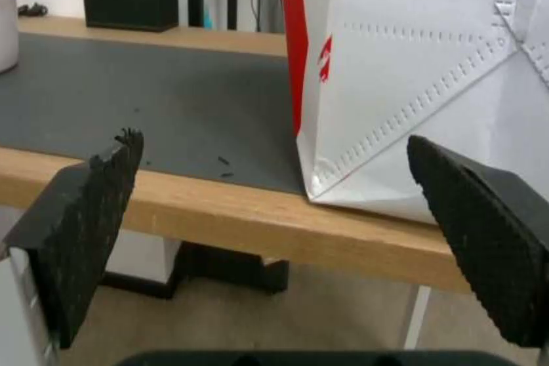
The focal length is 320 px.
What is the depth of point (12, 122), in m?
0.36
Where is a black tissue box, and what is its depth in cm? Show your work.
Location: (142, 3)
Edge pixels: (84, 1), (178, 5)
Size in pixels = sqrt((178 - 84)^2 + (5 - 1)^2) = 94 px
Real size ≈ 23.0 cm
Depth = focal length * real size / size in pixels = 320 * 23.0 / 94 = 78.3 cm
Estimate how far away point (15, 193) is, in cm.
29.2
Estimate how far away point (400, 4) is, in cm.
20.5
